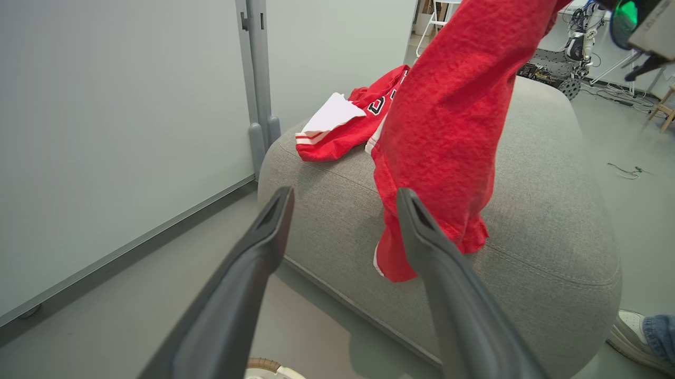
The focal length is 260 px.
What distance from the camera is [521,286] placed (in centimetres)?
28.0

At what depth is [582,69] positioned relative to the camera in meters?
2.097

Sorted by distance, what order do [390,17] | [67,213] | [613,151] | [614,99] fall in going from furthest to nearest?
[614,99] > [613,151] > [390,17] > [67,213]

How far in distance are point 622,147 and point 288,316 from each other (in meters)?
2.233

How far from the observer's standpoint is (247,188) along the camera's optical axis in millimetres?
850

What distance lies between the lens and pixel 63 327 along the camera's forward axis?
1.487ft

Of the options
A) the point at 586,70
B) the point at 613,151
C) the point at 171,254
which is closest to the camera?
the point at 171,254

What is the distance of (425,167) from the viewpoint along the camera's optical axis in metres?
0.194

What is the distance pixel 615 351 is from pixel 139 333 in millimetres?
1015

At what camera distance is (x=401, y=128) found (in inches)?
7.88

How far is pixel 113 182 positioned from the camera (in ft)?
1.557

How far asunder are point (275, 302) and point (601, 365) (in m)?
0.711

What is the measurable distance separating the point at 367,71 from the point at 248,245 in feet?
3.874

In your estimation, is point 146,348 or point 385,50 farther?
point 385,50

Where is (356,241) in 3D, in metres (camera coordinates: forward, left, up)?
(0.367, -0.025, -0.091)

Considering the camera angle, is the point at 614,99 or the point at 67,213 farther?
the point at 614,99

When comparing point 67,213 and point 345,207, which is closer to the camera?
point 345,207

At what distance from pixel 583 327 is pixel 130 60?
29.44 inches

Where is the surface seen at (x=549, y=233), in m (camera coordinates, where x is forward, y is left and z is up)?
(0.294, -0.248, -0.065)

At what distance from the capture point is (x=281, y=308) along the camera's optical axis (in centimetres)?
53.5

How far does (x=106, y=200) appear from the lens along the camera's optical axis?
1.558 ft

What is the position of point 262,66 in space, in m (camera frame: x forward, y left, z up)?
(0.670, 0.203, 0.298)

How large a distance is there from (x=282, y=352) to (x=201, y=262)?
0.292 metres
